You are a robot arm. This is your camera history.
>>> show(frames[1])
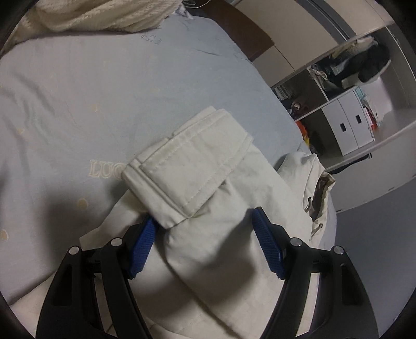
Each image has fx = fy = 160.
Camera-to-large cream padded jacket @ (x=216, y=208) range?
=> 11 centimeters.
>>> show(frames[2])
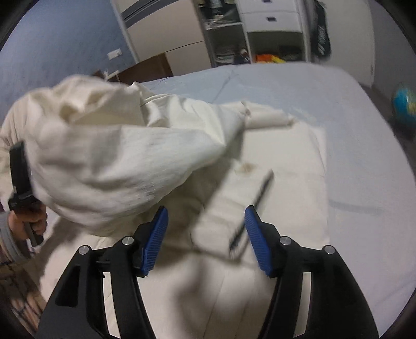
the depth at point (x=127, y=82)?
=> 115 centimeters.
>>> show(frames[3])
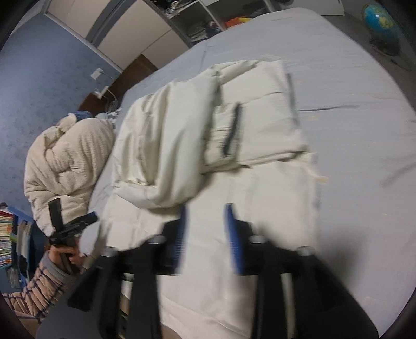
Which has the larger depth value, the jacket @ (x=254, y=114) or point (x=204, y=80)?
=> Point (x=204, y=80).
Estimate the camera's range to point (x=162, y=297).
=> 19 centimeters.
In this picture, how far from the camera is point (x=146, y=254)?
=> 7 centimeters.
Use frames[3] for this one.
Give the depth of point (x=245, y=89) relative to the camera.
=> 27 centimeters.
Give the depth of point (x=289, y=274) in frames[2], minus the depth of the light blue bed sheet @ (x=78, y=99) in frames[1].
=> -11 centimeters.
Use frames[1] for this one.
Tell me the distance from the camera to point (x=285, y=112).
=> 73 centimeters.
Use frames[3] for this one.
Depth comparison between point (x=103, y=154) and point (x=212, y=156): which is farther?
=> Point (x=103, y=154).
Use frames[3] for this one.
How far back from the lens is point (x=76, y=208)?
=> 64 centimeters.
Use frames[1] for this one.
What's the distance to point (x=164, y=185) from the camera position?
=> 10 centimeters.
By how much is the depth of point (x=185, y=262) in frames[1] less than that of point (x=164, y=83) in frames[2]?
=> 77 centimeters.
